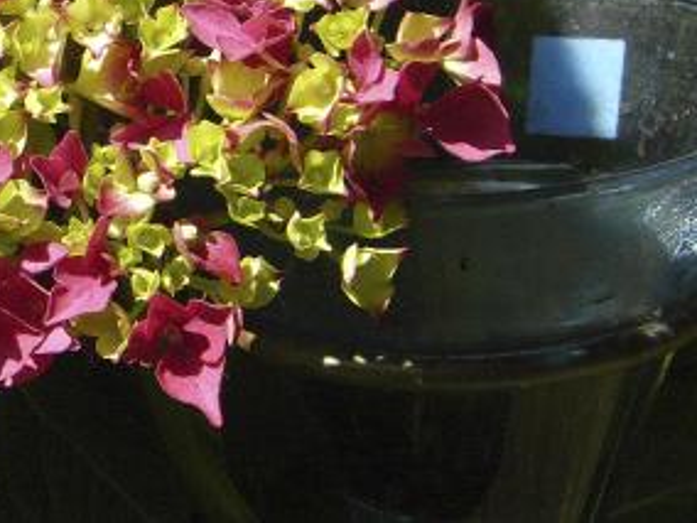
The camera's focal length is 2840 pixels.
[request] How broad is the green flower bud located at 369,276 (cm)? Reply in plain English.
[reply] The real width of the green flower bud located at 369,276 is roughly 1.1 cm.
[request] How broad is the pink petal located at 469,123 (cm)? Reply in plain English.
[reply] The real width of the pink petal located at 469,123 is roughly 1.7 cm.
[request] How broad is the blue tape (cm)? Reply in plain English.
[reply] The real width of the blue tape is roughly 2.0 cm.
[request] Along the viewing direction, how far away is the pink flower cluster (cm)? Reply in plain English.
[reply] Judging by eye, the pink flower cluster is 53.7 cm from the camera.
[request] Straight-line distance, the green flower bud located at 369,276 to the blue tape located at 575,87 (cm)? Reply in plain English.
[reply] A string stretched from the green flower bud located at 369,276 to the blue tape located at 575,87 would measure 13.1 cm.
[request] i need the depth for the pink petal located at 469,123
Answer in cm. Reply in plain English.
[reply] Judging by eye, the pink petal located at 469,123 is 52.4 cm from the camera.
